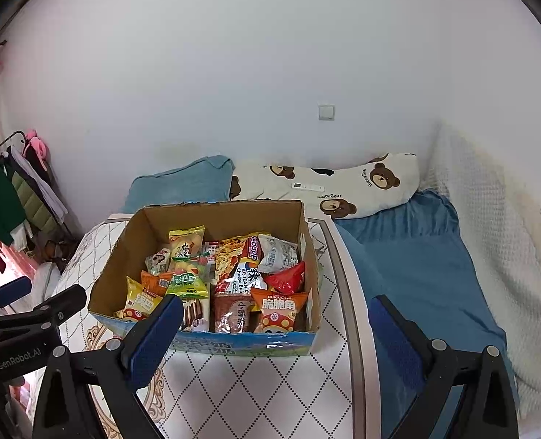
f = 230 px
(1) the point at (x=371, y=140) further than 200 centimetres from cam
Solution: no
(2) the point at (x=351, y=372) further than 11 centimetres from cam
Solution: yes
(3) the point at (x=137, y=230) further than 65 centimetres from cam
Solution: no
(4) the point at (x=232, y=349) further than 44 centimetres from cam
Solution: no
